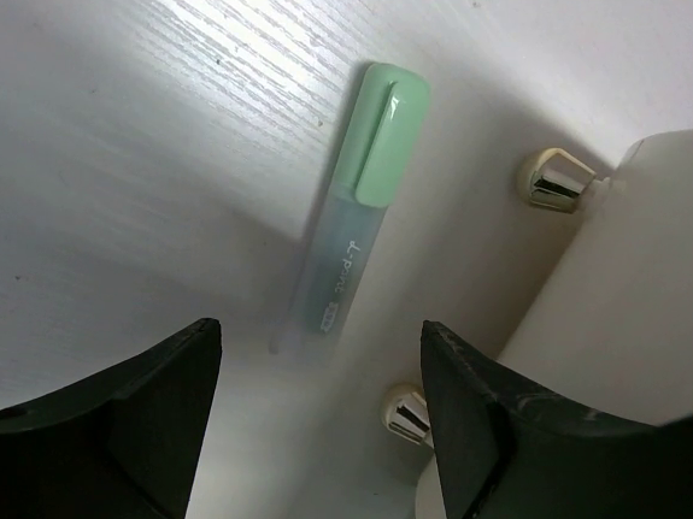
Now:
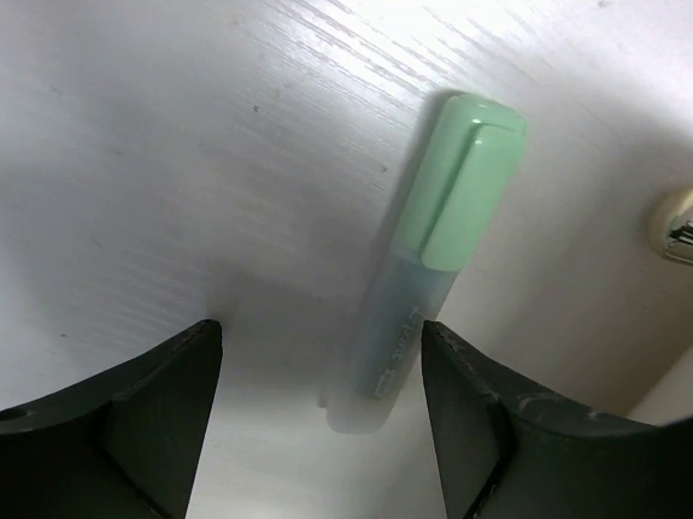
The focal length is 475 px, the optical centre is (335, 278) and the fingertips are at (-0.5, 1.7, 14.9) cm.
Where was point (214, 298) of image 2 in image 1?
[174, 239]
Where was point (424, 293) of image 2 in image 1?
[360, 228]
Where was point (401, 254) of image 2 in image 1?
[339, 194]
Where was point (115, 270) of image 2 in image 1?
[78, 209]
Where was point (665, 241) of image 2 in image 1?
[529, 190]
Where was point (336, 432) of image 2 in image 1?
[287, 372]
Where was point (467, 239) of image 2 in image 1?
[391, 180]
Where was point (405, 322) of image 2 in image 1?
[344, 256]
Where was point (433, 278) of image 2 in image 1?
[366, 214]
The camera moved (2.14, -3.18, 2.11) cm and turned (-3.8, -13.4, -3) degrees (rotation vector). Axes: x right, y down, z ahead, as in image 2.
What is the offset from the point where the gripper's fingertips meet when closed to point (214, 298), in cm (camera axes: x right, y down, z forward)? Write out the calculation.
In image 1: (174, 239)
Lens distortion: small
Without the rotation = (174, 239) rotated by (3.8, 13.4, 3) degrees = (293, 204)
Disparity in y = 204 − 298 = -94 px
Pixels from centre = 204 − 278 = -74 px
Depth = (focal length × move down − pixels from centre × move ahead) / disparity = (475 × (-3.18) − (-74) × 2.11) / (-94) = (-1510.5 − (-156.14)) / (-94) = -1354.36 / (-94) = 14.4 cm
Right of the camera = (x − centre x) × depth / focal length = (214 − 335) × 14.4 / 475 = -3.7 cm
Down from the camera = (y − centre y) × depth / focal length = (298 − 278) × 14.4 / 475 = 0.6 cm
Offset = (right, down, depth) − fingertips = (-3.7, 0.6, 14.4) − (-0.5, 1.7, 14.9) = (-3.2, -1.1, -0.5) cm
Between the fingers? maybe
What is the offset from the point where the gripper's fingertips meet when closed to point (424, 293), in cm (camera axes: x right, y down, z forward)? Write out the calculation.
In image 1: (360, 228)
Lens distortion: small
Without the rotation = (360, 228) rotated by (3.8, 13.4, 3) degrees = (479, 197)
Disparity in y = 197 − 293 = -96 px
Pixels from centre = 197 − 278 = -81 px
Depth = (focal length × move down − pixels from centre × move ahead) / disparity = (475 × (-3.18) − (-81) × 2.11) / (-96) = (-1510.5 − (-170.91)) / (-96) = -1339.59 / (-96) = 14.0 cm
Right of the camera = (x − centre x) × depth / focal length = (424 − 335) × 14.0 / 475 = 2.6 cm
Down from the camera = (y − centre y) × depth / focal length = (293 − 278) × 14.0 / 475 = 0.4 cm
Offset = (right, down, depth) − fingertips = (2.6, 0.4, 14.0) − (-0.5, 1.7, 14.9) = (3.1, -1.3, -0.9) cm
Between the fingers? maybe
